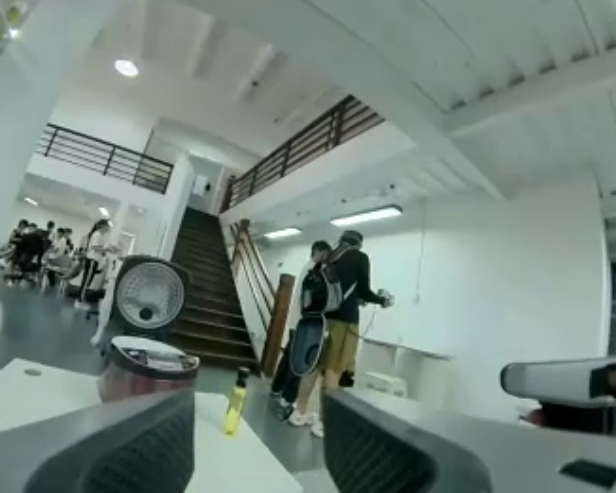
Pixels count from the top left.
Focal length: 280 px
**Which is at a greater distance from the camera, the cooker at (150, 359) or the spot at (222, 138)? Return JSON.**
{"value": "spot at (222, 138)"}

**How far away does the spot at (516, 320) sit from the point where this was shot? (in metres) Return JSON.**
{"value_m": 2.40}

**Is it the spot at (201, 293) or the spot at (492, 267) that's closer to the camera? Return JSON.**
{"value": "spot at (492, 267)"}

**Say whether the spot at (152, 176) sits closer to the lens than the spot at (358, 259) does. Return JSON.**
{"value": false}

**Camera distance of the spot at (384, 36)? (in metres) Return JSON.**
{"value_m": 1.57}

